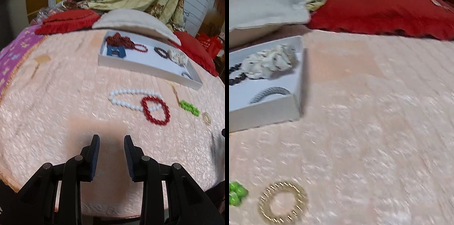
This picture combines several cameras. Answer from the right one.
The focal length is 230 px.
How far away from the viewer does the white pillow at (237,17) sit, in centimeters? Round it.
45 cm

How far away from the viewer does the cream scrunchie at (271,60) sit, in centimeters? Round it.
32 cm

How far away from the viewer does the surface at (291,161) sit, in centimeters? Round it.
21 cm

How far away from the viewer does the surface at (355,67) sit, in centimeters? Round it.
34 cm

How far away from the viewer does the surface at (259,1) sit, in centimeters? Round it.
48 cm

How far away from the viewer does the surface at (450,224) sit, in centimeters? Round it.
15 cm

